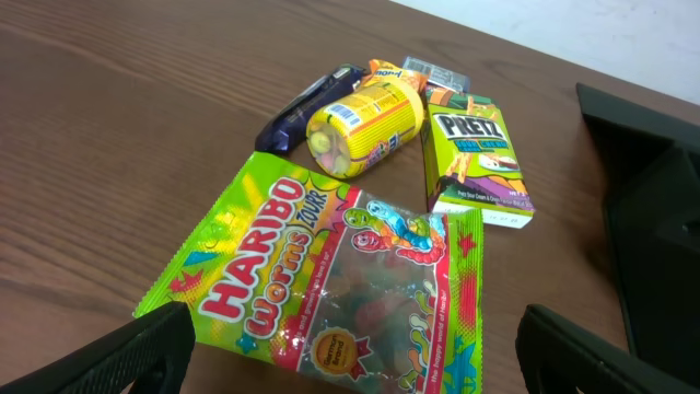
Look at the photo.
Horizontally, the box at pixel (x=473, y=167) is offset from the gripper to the right.
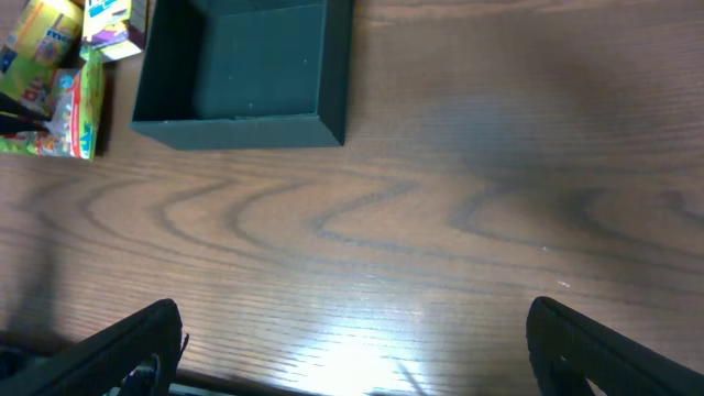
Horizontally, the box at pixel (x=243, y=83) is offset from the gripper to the left.
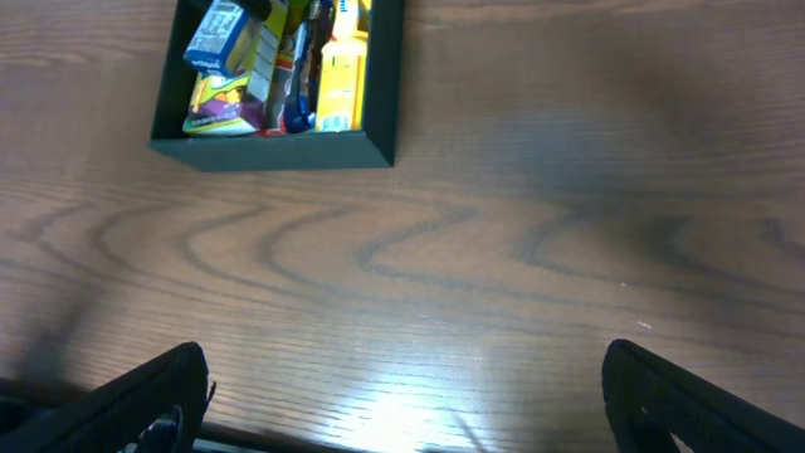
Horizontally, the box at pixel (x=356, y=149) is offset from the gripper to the left.
